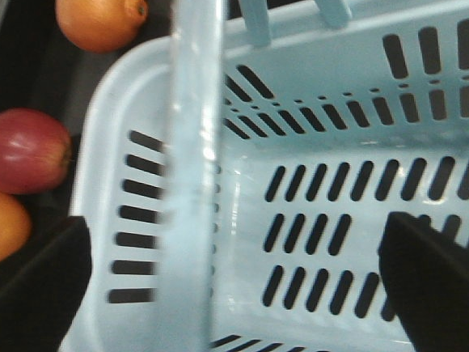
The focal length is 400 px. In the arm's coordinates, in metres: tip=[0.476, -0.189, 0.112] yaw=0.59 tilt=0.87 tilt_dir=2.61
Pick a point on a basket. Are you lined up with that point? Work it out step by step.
Basket: at (235, 197)
Where the gripper would land, going straight down: (240, 240)
Gap right in the image: about -0.096 m
Gap up in the image: about 0.065 m
Image right, in the arm's axes = (cos(yaw), sin(yaw)) = (cos(0.59), sin(0.59)) = (0.831, 0.556)
Image up, in the arm's axes = (-sin(yaw), cos(yaw)) = (-0.556, 0.831)
Move = gap right * image right + gap up * image up = -0.096 * (0.831, 0.556) + 0.065 * (-0.556, 0.831) = (-0.116, 0.001) m
Target = tip + move = (0.476, -0.189) + (-0.116, 0.001) = (0.360, -0.188) m
Length of the move = sqrt((-0.116)^2 + 0.001^2) = 0.116 m
Lined up (within 0.02 m)? 0.116 >= 0.02, so no
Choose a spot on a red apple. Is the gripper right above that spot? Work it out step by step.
Red apple: at (29, 143)
Where the gripper would land, going straight down: (240, 240)
Gap right in the image: about -0.304 m
Gap up in the image: about 0.132 m
Image right, in the arm's axes = (cos(yaw), sin(yaw)) = (cos(0.59), sin(0.59)) = (0.831, 0.556)
Image up, in the arm's axes = (-sin(yaw), cos(yaw)) = (-0.556, 0.831)
Move = gap right * image right + gap up * image up = -0.304 * (0.831, 0.556) + 0.132 * (-0.556, 0.831) = (-0.326, -0.059) m
Target = tip + move = (0.476, -0.189) + (-0.326, -0.059) = (0.150, -0.248) m
Length of the move = sqrt((-0.326)^2 + (-0.059)^2) = 0.331 m
Lined up (within 0.02 m)? 0.331 >= 0.02, so no
